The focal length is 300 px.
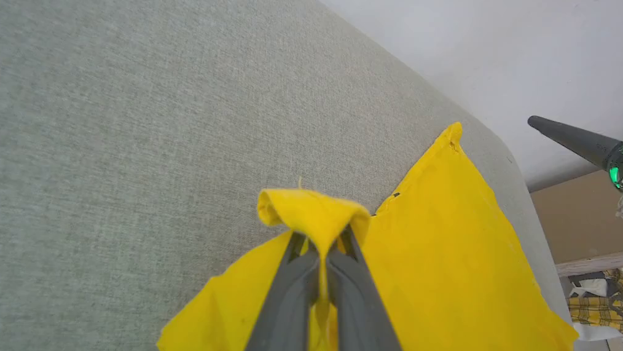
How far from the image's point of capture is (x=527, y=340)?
0.279 meters

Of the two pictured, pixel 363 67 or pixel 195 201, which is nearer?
pixel 195 201

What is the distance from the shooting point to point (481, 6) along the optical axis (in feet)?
1.602

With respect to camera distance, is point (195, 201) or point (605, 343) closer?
point (195, 201)

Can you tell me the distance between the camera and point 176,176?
0.156 metres

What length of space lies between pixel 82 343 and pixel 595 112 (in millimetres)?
1026

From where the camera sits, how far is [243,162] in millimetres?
181

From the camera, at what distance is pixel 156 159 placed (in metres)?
0.154

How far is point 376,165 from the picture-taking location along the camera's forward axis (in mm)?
255

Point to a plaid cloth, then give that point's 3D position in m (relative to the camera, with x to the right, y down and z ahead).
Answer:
(600,311), at (1.047, 0.499, 0.998)

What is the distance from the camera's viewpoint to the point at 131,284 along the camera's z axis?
0.434ft

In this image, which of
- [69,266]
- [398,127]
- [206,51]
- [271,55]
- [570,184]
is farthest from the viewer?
[570,184]

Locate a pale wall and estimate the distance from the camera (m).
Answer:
[494, 32], 0.531 m

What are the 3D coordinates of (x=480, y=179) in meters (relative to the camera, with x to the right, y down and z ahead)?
(0.215, 0.005, 0.374)

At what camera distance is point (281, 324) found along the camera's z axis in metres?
0.062

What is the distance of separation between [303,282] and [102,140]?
12.5cm

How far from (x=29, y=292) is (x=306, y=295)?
11.2 centimetres

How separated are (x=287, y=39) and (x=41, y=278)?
0.747 feet

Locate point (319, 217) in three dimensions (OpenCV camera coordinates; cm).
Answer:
(0.2, 1.2, 8.7)
